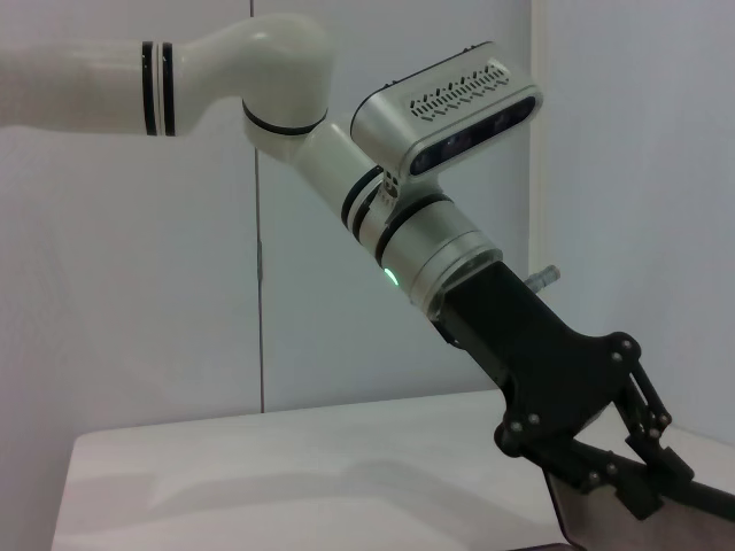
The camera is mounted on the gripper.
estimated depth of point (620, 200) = 78.7 centimetres
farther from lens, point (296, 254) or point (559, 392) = point (296, 254)
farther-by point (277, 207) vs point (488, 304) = 39.7 centimetres
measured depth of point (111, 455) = 65.1 centimetres
